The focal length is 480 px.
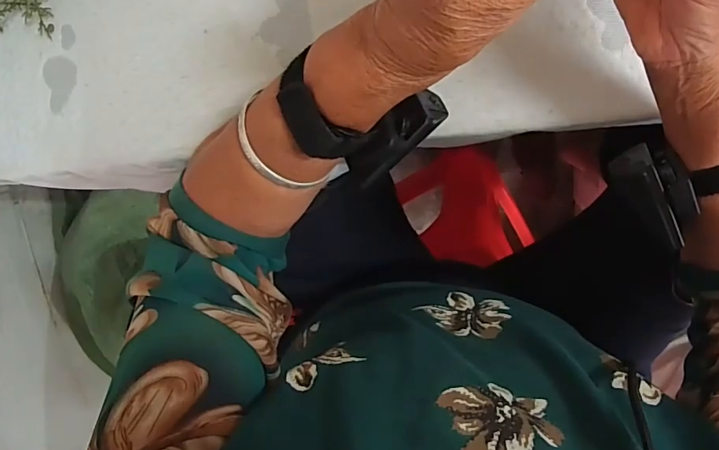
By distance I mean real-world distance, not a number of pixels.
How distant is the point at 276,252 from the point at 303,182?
8.3cm

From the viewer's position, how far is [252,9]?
0.993 ft

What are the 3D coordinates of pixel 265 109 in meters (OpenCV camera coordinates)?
(-0.053, -0.060, 0.255)

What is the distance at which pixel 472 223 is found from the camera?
685 mm

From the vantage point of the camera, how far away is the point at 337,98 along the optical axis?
8.76 inches

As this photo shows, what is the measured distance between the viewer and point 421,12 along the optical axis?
175 mm

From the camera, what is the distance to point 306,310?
520 millimetres

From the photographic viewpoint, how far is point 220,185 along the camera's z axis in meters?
0.285

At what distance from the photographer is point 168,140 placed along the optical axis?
349 millimetres

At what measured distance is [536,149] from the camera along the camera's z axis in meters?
0.967

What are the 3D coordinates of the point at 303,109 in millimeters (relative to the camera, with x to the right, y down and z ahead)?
(-29, -55, 233)

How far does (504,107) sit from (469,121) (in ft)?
0.081

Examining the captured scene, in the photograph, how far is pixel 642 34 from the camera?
201 mm

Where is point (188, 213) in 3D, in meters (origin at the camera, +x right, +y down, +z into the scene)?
(-0.114, -0.003, 0.305)
